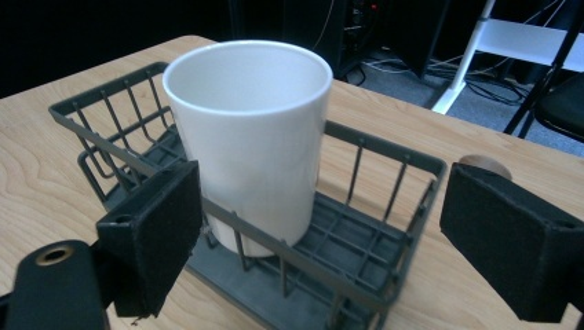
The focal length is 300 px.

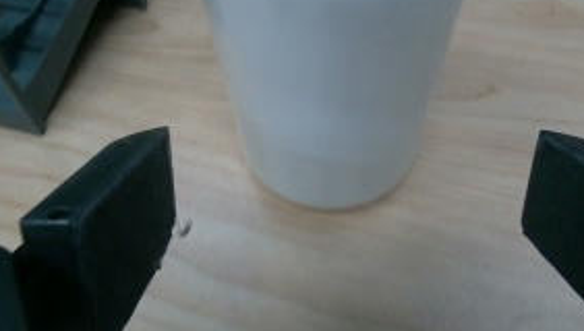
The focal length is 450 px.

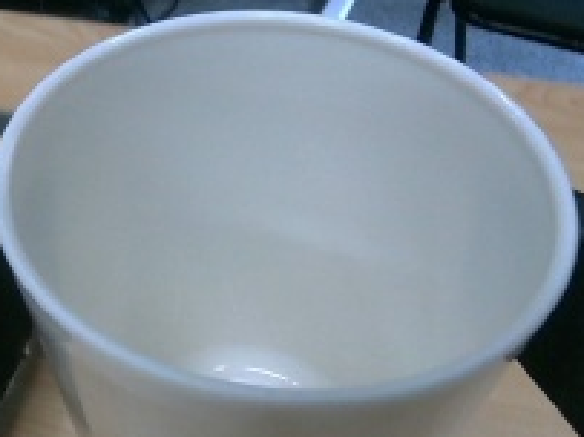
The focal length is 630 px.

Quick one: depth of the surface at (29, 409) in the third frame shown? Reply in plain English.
Somewhere near 22.4 cm.
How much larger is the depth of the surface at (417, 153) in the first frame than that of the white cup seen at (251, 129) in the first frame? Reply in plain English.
It's 5.2 cm farther away.
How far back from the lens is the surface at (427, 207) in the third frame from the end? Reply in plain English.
About 14.0 cm from the camera.
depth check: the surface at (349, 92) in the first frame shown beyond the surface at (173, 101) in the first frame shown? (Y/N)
Y.
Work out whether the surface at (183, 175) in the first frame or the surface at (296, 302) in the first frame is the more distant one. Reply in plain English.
The farther one is the surface at (296, 302) in the first frame.
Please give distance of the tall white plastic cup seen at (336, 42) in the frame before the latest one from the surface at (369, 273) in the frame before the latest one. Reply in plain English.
Straight line: 7.8 cm.
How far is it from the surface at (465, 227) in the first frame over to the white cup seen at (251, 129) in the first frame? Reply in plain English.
My estimate is 7.5 cm.
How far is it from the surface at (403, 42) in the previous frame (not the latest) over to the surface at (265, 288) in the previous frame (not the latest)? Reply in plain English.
Around 8.6 cm.
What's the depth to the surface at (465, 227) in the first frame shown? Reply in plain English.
Roughly 8.2 cm.
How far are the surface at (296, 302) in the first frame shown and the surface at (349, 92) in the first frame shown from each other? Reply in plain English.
The distance is about 31.2 cm.
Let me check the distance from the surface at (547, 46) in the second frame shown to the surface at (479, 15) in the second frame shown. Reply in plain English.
Looks like 3.6 cm.
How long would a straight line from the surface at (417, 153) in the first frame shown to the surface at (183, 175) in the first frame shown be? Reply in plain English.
Roughly 12.8 cm in a straight line.
